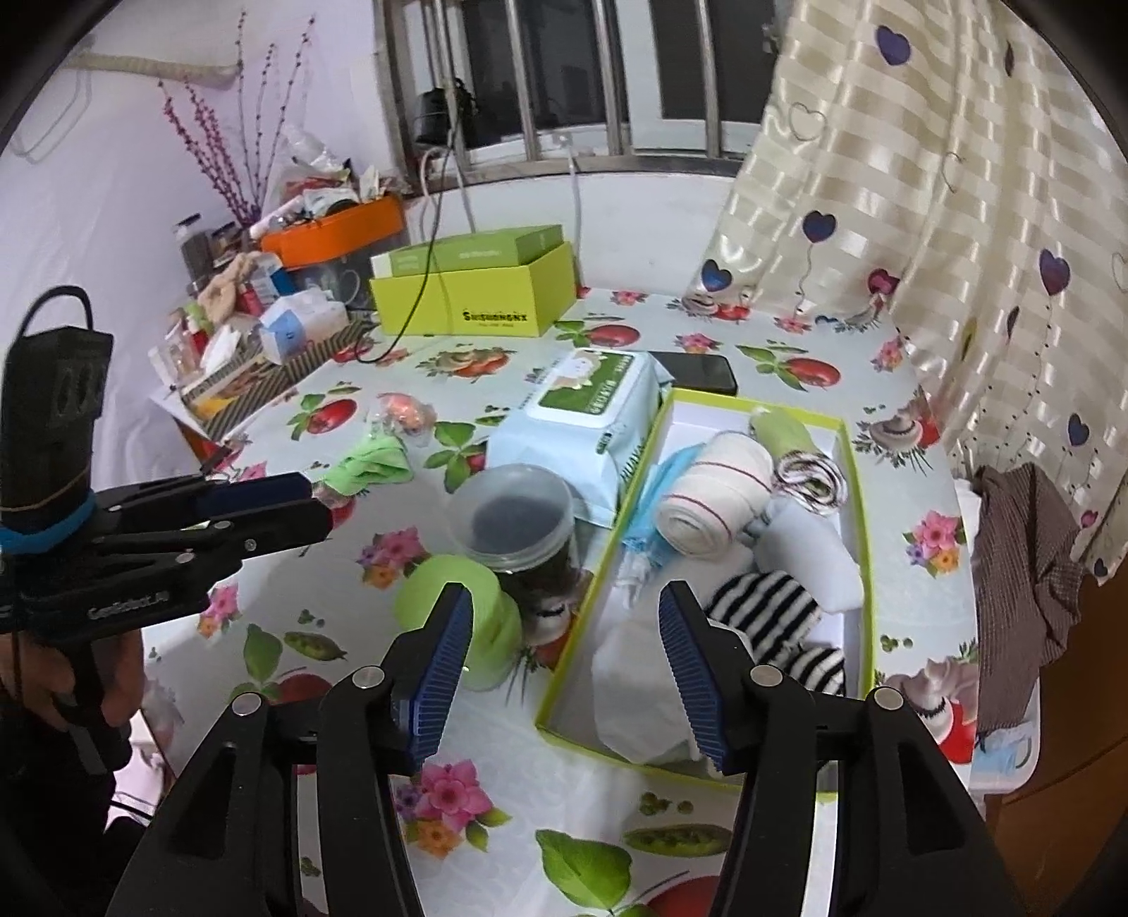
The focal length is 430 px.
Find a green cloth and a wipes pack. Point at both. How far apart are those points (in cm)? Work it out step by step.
Green cloth: at (378, 460), depth ≈ 35.7 cm
Wipes pack: at (585, 422), depth ≈ 27.4 cm
Offset across the image ≈ 17.8 cm
Depth offset = 35.7 - 27.4 = 8.3 cm
Distance = √(offset across the image² + depth offset²) = √(17.8² + 8.3²) = 19.6 cm
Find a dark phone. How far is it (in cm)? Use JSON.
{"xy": [695, 370], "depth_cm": 41.3}
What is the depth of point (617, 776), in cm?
17.2
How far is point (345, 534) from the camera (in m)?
0.307
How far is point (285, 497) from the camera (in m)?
0.183
